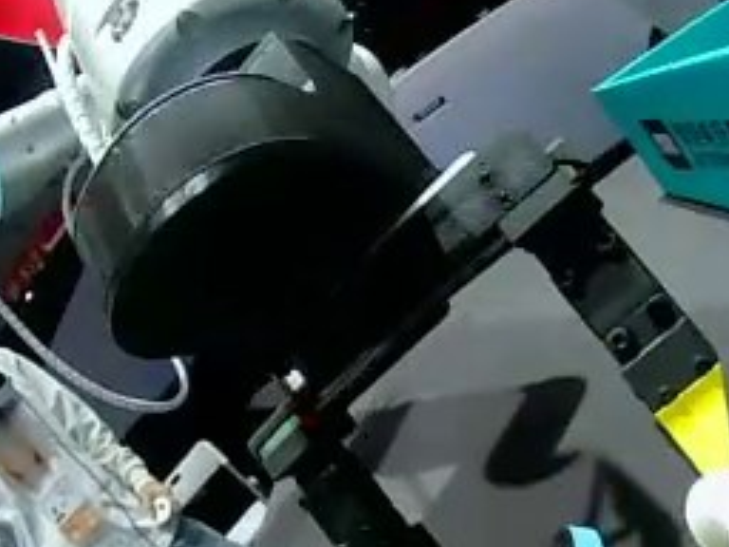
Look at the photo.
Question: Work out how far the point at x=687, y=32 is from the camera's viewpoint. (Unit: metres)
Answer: ~0.543 m

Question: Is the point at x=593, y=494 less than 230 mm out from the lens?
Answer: no

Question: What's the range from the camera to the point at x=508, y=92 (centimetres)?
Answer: ~241.9 cm

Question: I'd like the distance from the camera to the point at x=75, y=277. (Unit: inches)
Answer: ~111.3 in

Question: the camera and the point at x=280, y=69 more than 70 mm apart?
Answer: yes

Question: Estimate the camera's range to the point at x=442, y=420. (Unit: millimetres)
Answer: ~548 mm

